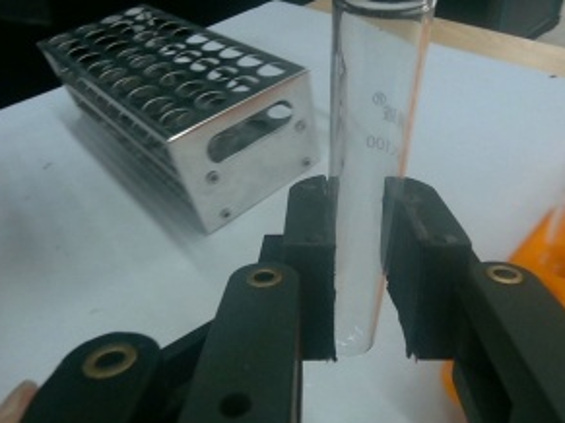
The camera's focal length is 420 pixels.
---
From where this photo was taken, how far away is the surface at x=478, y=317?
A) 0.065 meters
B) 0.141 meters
A)
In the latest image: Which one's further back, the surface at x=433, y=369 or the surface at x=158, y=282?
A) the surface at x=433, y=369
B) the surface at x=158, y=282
B)
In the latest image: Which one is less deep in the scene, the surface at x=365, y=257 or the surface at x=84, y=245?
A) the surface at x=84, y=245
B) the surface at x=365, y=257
B)
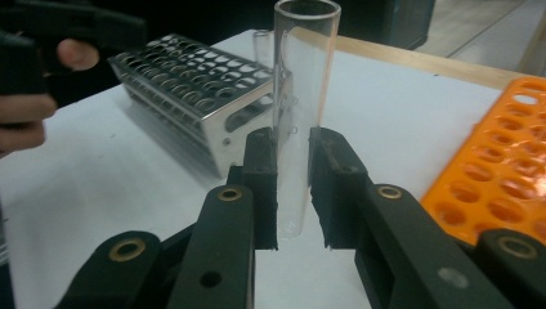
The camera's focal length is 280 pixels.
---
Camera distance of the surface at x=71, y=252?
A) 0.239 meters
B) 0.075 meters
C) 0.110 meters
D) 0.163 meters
A)
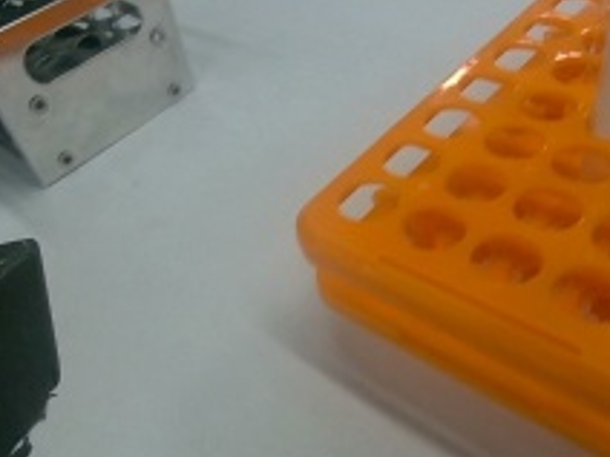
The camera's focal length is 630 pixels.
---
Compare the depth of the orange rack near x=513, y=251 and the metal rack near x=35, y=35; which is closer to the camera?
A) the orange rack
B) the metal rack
A)
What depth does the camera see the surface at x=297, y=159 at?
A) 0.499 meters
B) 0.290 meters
B)
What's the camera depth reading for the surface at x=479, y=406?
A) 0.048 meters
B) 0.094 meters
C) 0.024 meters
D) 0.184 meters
D)
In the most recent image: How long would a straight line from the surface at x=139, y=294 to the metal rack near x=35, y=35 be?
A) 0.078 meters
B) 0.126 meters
B)
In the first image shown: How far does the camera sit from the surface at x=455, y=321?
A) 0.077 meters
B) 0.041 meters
A)
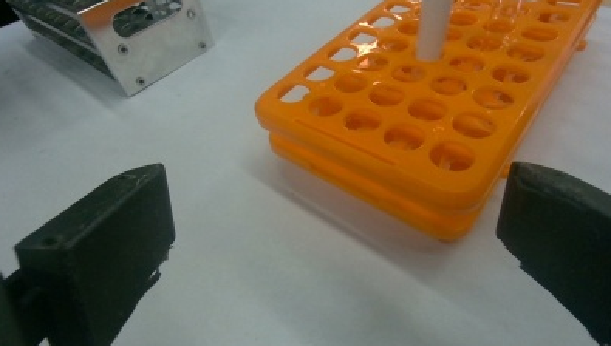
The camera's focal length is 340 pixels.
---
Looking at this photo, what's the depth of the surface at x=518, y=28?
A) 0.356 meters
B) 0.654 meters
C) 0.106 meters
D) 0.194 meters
D)
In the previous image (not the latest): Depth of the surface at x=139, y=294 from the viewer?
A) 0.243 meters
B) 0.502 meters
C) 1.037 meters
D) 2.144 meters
A)
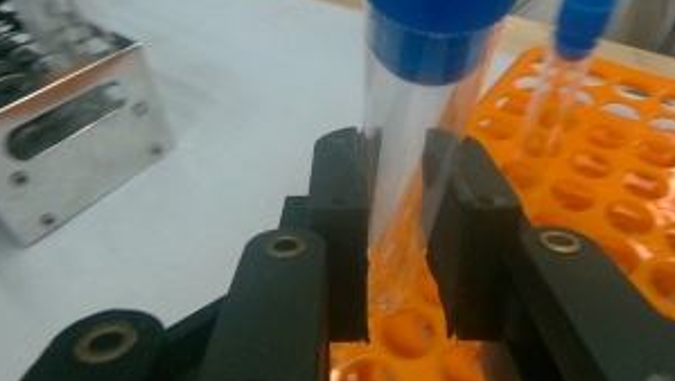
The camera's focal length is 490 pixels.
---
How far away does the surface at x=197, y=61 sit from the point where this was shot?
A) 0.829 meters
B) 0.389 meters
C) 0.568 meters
B)
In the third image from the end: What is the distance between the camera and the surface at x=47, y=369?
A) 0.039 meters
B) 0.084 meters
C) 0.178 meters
B)
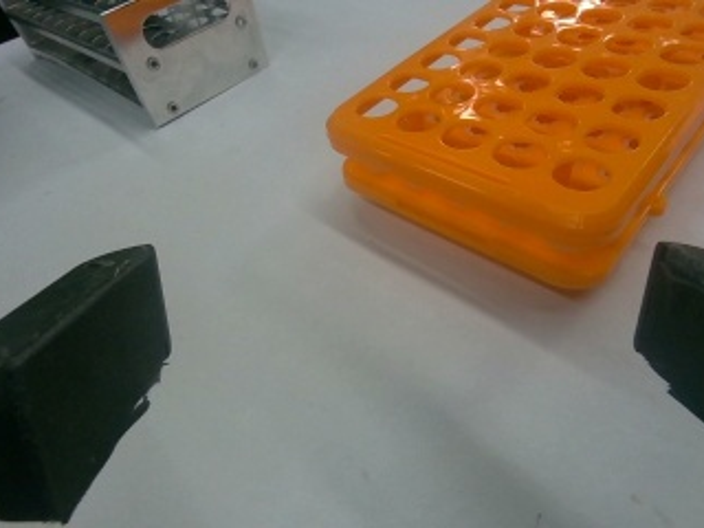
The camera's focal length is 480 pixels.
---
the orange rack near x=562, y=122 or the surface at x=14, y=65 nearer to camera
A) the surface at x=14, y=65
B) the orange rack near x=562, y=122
B)
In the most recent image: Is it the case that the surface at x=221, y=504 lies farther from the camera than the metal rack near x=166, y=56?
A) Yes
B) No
B)
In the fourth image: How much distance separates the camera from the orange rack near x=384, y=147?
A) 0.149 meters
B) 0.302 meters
A)
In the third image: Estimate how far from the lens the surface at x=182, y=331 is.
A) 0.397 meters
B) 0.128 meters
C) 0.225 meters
C)
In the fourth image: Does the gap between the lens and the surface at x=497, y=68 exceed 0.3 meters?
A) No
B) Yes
A)
